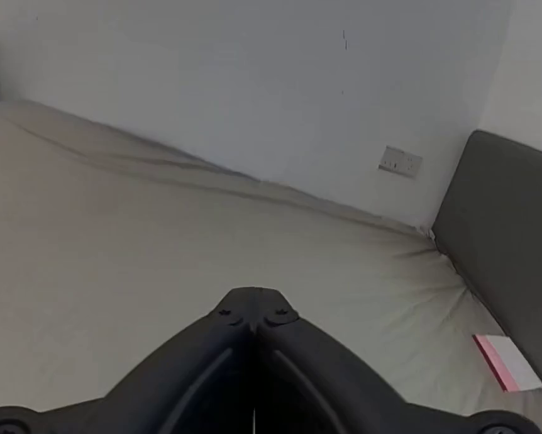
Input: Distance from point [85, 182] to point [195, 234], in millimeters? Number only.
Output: 362
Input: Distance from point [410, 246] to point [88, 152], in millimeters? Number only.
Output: 1218
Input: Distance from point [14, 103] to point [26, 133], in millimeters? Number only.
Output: 369
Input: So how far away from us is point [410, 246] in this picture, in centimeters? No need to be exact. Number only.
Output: 130
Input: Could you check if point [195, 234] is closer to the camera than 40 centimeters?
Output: no
